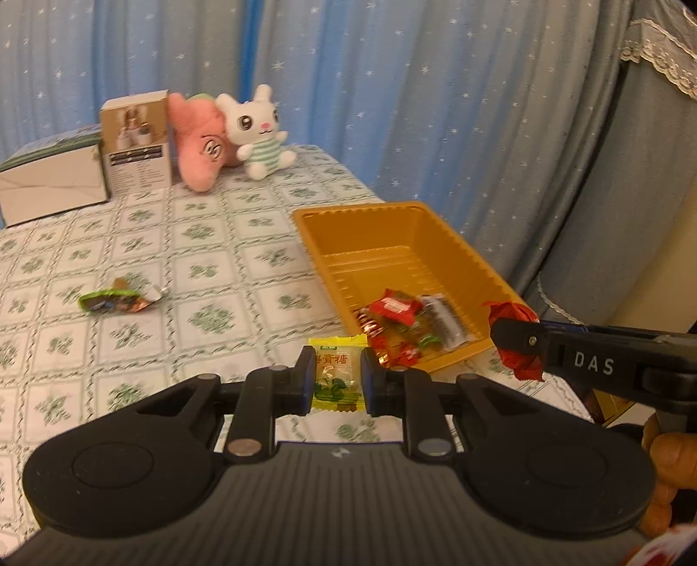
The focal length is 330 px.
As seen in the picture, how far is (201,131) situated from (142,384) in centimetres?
48.6

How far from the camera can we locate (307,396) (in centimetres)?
9.5

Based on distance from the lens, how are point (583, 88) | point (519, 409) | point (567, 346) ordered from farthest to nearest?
point (583, 88) > point (567, 346) > point (519, 409)

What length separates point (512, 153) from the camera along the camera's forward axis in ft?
3.204

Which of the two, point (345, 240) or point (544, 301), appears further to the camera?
point (544, 301)

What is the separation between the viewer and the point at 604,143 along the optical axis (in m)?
0.787

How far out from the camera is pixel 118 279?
13.67 inches

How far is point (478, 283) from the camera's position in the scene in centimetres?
39.1

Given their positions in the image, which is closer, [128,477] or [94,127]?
[128,477]

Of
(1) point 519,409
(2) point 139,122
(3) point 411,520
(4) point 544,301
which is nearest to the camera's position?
(3) point 411,520

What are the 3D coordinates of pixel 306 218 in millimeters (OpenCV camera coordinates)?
(-45, -75, 425)

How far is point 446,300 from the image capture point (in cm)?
39.6

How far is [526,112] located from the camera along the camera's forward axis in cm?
87.7

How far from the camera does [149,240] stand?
430 millimetres

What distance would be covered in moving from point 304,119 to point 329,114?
0.292ft

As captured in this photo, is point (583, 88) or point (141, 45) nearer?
point (141, 45)

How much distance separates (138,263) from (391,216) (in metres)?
0.376

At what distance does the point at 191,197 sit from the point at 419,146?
67.4 centimetres

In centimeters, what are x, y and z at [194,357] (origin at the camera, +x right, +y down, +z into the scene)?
(-15.1, 8.5, 30.7)

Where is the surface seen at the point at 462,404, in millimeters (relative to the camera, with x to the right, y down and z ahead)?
(36, 38, 85)

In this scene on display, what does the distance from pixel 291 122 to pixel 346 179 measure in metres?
0.269

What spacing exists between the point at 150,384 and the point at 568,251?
4.280 ft

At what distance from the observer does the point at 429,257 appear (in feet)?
1.537
